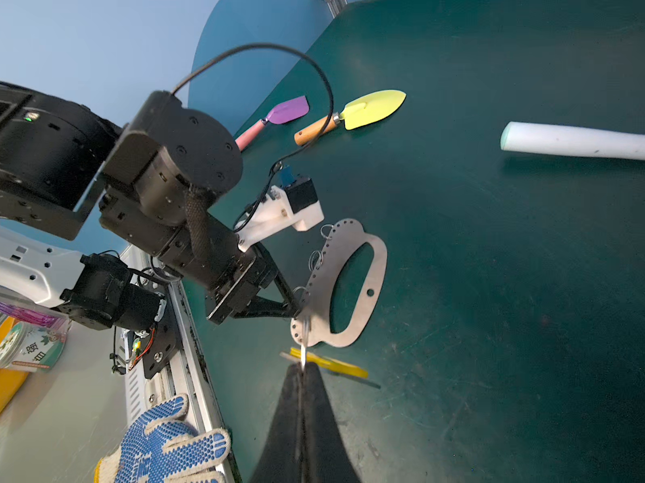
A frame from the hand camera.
[request] From the viewpoint of this shot, is the spot at column 386, row 168 under 20 centimeters away? Answer yes or no.
[reply] no
[request] The spot at column 525, row 249 is how far from the camera? Round it.
[reply] About 25 centimeters.
[request] Report the depth difference of the spot at column 135, row 380 with respect to the spot at column 81, row 116. Round it.
[reply] The spot at column 135, row 380 is farther by 26 centimeters.
[request] How far does the camera sit from the spot at column 261, row 341? Round it.
[reply] About 34 centimeters from the camera.
[request] In this picture, how far from the camera is the spot at column 564, row 430? Round it.
[reply] The camera is 20 centimeters from the spot at column 564, row 430.
[request] Report the depth value at the spot at column 587, row 143. Round it.
[reply] 24 centimeters or so.
[request] Can you estimate how far the spot at column 386, row 168 is from the spot at column 587, row 143? Round it.
[reply] I get 18 centimeters.
